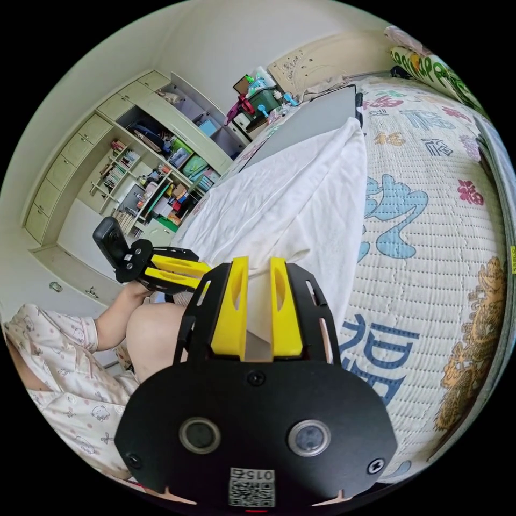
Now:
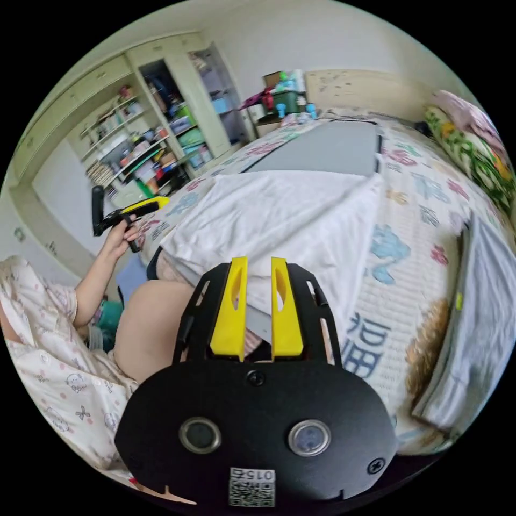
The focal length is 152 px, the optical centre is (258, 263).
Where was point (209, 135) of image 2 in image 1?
[210, 157]
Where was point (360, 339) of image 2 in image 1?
[366, 358]
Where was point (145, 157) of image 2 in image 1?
[158, 195]
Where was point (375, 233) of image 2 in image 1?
[371, 188]
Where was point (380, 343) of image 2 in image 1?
[399, 363]
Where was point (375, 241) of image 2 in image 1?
[372, 199]
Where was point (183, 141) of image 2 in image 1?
[187, 170]
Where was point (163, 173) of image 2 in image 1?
[180, 204]
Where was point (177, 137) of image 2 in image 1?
[180, 169]
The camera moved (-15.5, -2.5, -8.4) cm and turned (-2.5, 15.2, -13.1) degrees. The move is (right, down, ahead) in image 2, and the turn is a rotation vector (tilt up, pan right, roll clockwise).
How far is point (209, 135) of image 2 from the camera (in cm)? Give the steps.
Match in image 1: (210, 157)
Lens distortion: too large to triangulate
Depth ≈ 275.9 cm
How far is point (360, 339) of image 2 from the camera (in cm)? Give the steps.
Match in image 1: (366, 358)
Lens distortion: too large to triangulate
Depth ≈ 26.0 cm
